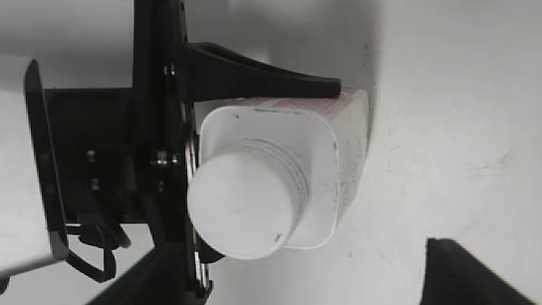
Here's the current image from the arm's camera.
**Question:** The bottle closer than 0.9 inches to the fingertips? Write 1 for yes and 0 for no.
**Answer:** 0

